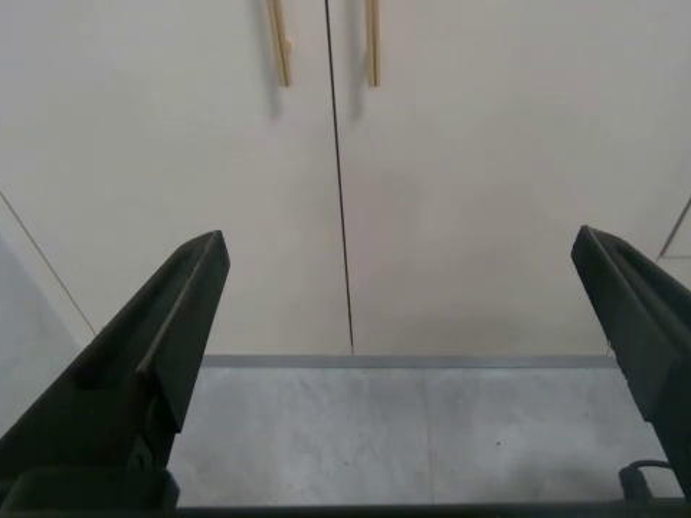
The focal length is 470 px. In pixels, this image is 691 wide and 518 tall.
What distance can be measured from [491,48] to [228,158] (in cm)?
28.8

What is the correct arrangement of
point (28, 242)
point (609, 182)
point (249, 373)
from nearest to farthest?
point (609, 182) < point (28, 242) < point (249, 373)

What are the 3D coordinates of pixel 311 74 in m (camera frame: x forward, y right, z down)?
(0.444, -0.031, -0.174)

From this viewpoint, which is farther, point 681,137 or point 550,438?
point 550,438

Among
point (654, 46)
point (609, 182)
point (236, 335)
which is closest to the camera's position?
point (654, 46)

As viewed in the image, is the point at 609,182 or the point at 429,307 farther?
the point at 429,307

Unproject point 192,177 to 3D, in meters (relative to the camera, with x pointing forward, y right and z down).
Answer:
(0.533, -0.171, -0.091)

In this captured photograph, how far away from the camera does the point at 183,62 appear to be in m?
0.444

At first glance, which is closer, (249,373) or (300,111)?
(300,111)

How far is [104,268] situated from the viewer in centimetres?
64.1

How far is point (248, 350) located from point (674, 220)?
2.036 feet

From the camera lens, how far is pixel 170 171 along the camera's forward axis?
530 millimetres

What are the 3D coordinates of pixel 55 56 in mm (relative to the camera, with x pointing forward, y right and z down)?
(448, -270, -189)

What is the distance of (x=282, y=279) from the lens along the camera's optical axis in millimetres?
640

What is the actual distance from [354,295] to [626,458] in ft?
1.651

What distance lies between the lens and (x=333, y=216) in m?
0.561

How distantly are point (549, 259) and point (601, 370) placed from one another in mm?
362

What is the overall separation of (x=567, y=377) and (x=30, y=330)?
85.2 cm

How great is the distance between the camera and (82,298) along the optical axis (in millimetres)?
686

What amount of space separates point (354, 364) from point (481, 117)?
1.710 feet

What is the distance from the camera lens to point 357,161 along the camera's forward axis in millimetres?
508

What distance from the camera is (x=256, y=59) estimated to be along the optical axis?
43.9 centimetres

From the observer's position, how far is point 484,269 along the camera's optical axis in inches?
24.12
